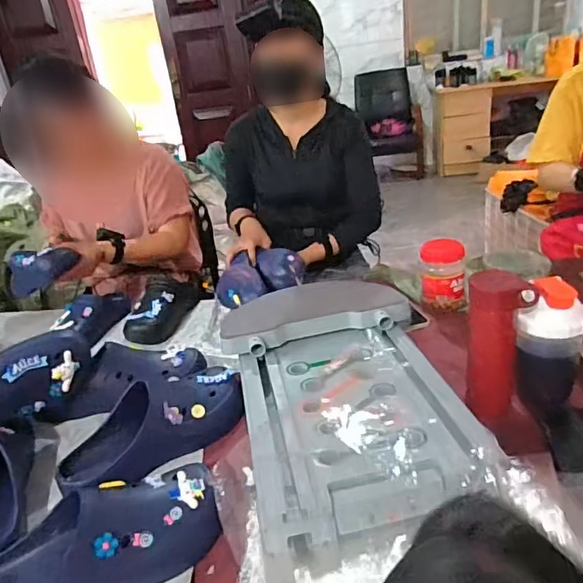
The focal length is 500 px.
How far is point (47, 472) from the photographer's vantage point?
80.5cm

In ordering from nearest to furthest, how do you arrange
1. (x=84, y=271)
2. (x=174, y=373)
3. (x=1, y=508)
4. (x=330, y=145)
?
(x=1, y=508)
(x=174, y=373)
(x=84, y=271)
(x=330, y=145)

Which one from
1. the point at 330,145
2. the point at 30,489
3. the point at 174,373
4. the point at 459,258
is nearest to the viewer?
the point at 30,489

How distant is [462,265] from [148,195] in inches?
36.15

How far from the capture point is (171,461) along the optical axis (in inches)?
30.24

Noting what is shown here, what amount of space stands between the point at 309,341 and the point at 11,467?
1.646 ft

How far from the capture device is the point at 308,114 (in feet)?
4.513

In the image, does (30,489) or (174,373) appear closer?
(30,489)

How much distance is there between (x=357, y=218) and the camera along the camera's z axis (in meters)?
1.493

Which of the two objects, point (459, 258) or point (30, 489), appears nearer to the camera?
point (30, 489)

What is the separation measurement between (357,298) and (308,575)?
0.505 meters

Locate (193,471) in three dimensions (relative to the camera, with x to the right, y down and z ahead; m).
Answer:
(-0.130, 0.238, 0.662)

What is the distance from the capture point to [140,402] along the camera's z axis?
30.48 inches

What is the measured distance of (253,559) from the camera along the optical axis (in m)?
0.576

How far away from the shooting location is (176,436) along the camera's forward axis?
759mm

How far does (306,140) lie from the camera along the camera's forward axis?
55.28 inches

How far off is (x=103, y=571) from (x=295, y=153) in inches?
44.32

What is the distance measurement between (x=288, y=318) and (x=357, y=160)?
0.698 m

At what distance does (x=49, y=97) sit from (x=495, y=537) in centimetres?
143.6

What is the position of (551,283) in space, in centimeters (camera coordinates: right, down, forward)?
(36.8, -1.1, 70.9)

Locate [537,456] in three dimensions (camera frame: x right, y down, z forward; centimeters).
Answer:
(33.0, 22.1, 67.3)

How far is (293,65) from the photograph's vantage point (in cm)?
129.3

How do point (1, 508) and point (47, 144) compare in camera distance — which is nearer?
point (1, 508)
